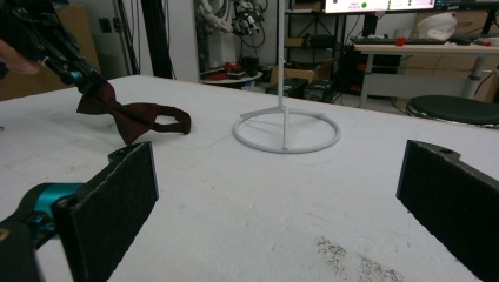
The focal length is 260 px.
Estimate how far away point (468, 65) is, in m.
1.747
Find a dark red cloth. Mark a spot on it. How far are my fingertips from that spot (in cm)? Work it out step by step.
Where the fingertips would meet: pixel (269, 160), depth ≈ 11.2 cm
Dark red cloth: pixel (135, 114), depth ≈ 30.0 cm
Ahead = object depth − fingertip depth = 30.0 − 11.2 = 18.8 cm
Right of the fingertips ≈ -14.2 cm
Down from the fingertips ≈ -4.0 cm
Total distance = √(ahead² + right² + down²) = √(18.8² + (-14.2)² + (-4.0)²) = 23.9 cm
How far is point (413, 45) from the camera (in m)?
1.227
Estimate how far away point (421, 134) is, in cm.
31.0
